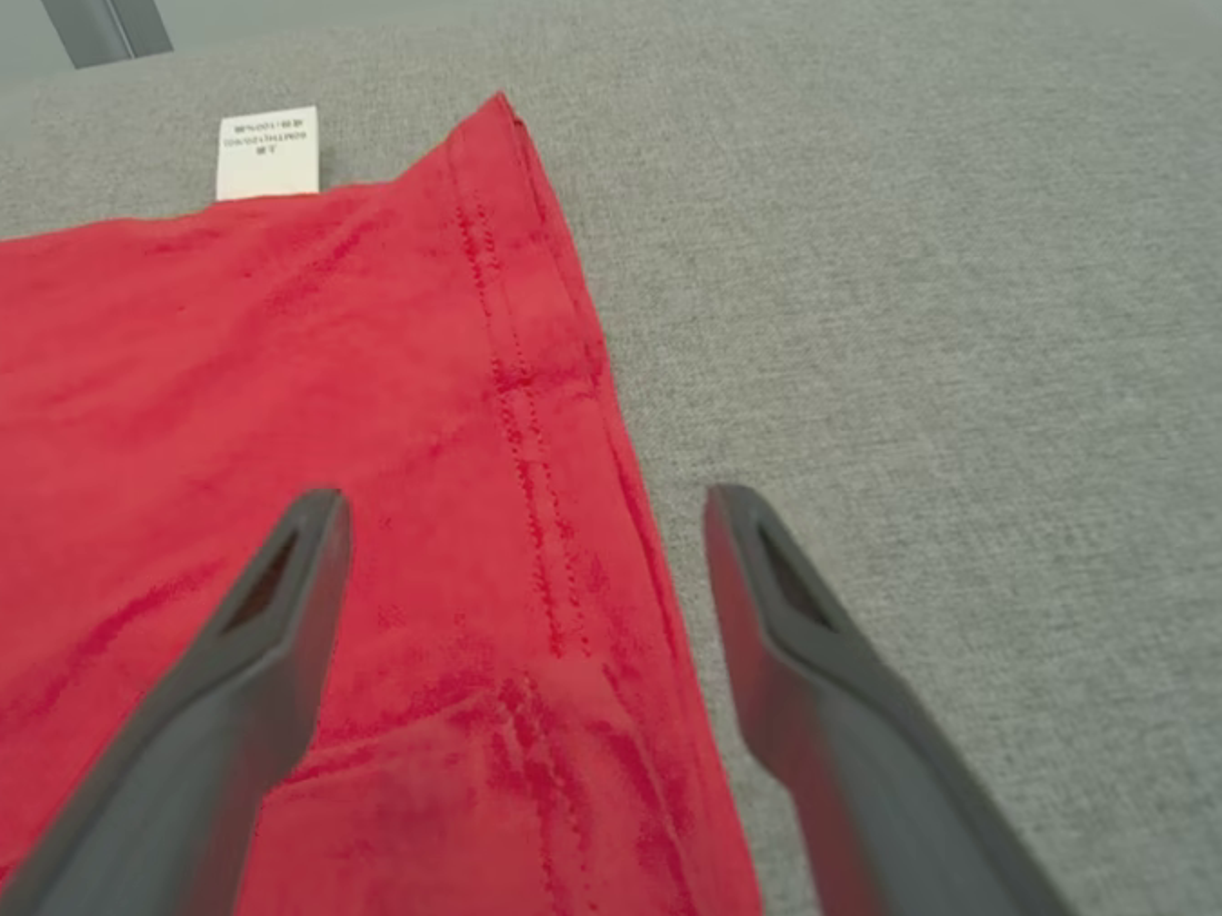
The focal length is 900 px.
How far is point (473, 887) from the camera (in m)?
0.116
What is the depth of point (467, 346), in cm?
18.5
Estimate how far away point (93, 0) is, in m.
0.614
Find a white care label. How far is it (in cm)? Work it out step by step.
Location: (265, 140)
Edge pixels: (219, 157), (317, 148)
Apparent size = sqrt((317 - 219)**2 + (157 - 148)**2) = 98 px
Physical size ~ 2.7 cm
Depth = focal length * physical size / apparent size = 900 * 2.7 / 98 = 24.8 cm
